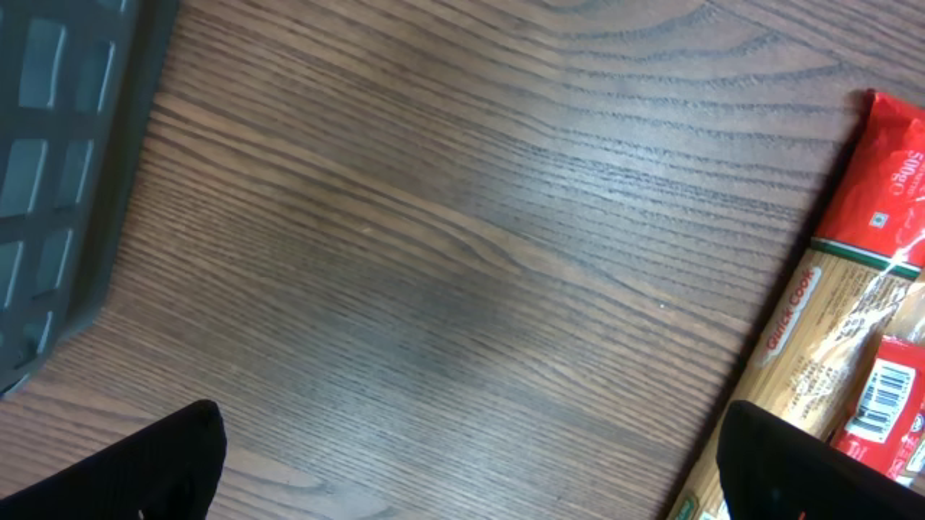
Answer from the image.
- Which direction in the picture, left or right, would the package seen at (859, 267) travel if it were pushed directly away from the gripper?
[A] right
[B] left
- A
- Suppose the picture is drawn on a screen starting at its bottom row. Which shows up first, the package or the red packet seen at (878, 438)?
[A] the package
[B] the red packet
- B
- If a gradient fades the image to black at its top edge, which of the package or the red packet seen at (878, 438) would be dimmed more?
[A] the package
[B] the red packet
- A
